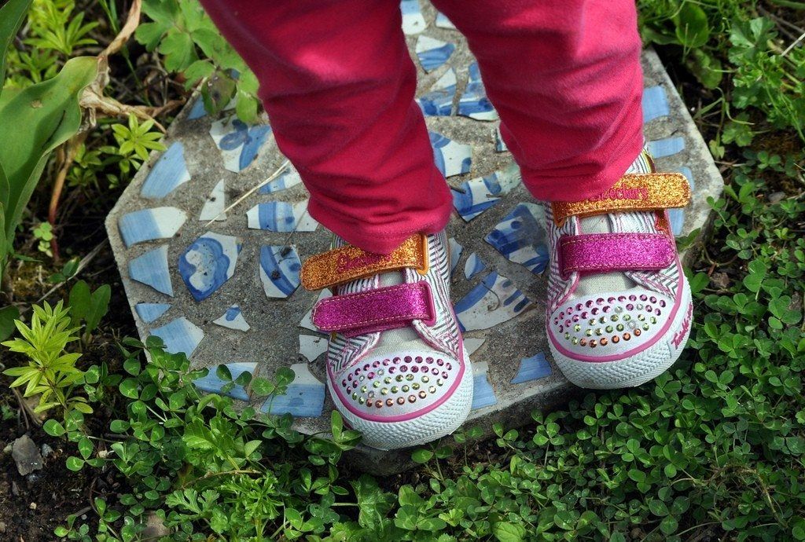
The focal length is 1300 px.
> What distance separates the child's sneaker located at (618, 281) from the camera in meters? A rough figure will do. Number only.
0.63
> Determine the distance from the orange glitter velcro strap located at (631, 195) to the mosaic tile shard located at (490, 303). (Unit: meters) A rough figure will do. Number only.
0.10
> Range to the point at (755, 67) in meters? A rough figure will do. Number only.
0.73
> Is the point at (527, 130) nearer to the point the photo was taken from than the mosaic tile shard located at (490, 303)? (Y/N)
Y
